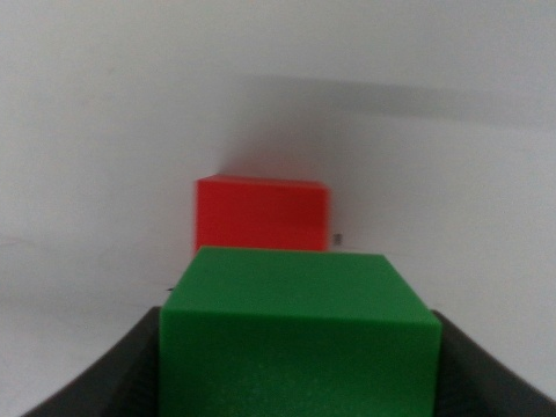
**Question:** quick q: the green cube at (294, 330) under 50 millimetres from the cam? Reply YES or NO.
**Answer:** NO

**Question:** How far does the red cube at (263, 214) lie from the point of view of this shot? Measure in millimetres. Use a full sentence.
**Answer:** The distance from the camera to the red cube at (263, 214) is 190 millimetres.

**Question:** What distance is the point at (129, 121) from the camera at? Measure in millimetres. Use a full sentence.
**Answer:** The distance between the lens and the point at (129, 121) is 240 millimetres.

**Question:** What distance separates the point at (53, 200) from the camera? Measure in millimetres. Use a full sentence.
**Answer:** From where the picture was taken, the point at (53, 200) is about 245 millimetres away.

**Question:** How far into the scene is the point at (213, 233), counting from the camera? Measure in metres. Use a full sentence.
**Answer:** In this image, the depth of the point at (213, 233) is roughly 0.19 metres.

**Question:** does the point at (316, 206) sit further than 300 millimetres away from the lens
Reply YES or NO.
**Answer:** NO

